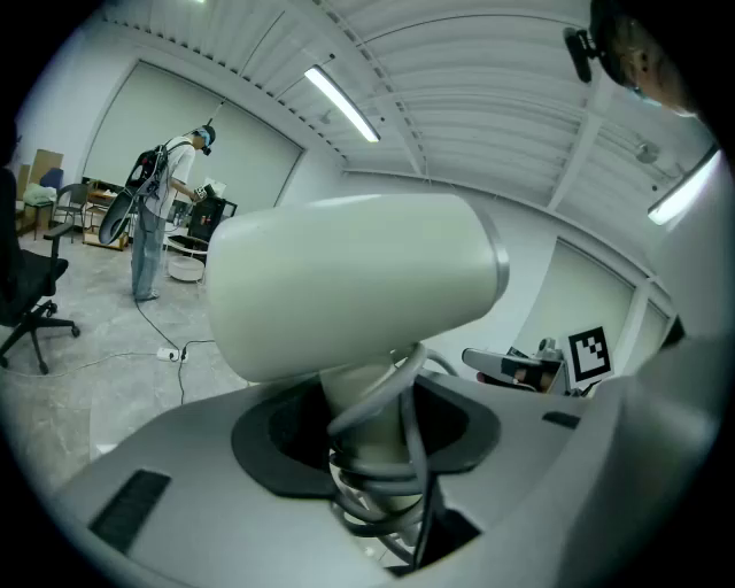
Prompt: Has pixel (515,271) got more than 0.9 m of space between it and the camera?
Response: Yes

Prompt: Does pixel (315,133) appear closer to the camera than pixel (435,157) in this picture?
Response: No

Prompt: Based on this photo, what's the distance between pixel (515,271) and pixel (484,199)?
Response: I get 1.10 m.

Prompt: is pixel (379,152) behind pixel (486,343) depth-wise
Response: Yes

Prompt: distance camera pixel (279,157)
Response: About 2.50 m from the camera.

